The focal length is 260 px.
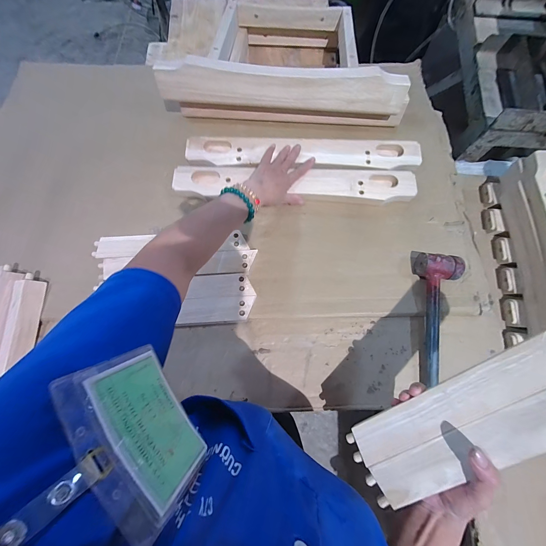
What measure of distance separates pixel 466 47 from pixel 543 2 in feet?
0.561

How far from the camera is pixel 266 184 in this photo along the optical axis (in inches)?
17.56

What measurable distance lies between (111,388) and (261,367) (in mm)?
310

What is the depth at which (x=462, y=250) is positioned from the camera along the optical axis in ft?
1.630

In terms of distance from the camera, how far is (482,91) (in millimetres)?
623

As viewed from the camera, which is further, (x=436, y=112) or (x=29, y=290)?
(x=436, y=112)

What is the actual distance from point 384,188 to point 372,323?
10.47 inches

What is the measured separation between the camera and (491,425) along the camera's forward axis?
0.878 ft

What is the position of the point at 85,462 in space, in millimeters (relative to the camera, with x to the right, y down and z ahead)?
(-98, 99, 133)

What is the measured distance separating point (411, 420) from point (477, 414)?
0.221 feet

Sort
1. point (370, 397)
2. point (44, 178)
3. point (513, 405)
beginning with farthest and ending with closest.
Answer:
point (44, 178)
point (370, 397)
point (513, 405)

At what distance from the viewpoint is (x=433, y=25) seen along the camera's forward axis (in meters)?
0.821

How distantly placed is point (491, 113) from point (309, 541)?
2.803ft

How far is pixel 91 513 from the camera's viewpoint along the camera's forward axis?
124 mm

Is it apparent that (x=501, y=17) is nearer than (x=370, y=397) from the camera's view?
No

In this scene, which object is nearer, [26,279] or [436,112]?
[26,279]

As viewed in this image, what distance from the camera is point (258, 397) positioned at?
437 millimetres

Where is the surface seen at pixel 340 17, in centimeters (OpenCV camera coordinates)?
(16.1, -60.9, 60.8)

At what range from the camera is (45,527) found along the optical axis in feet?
0.366

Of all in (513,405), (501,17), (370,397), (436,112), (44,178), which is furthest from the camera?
(501,17)

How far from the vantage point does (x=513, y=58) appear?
0.629 meters

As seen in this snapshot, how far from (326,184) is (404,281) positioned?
0.792 feet

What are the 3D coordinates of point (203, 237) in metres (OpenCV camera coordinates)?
(-0.087, -0.044, 0.322)
